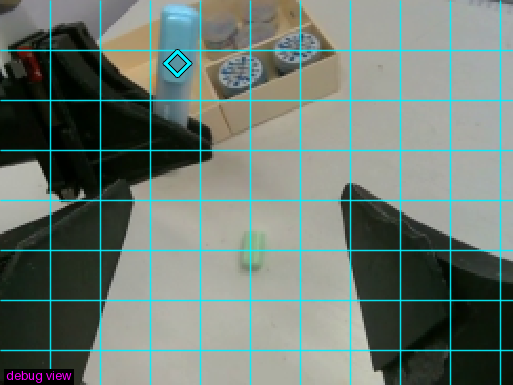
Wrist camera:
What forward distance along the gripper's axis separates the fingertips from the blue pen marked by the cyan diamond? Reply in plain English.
That'd be 0.115 m.

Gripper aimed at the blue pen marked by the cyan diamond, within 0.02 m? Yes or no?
No.

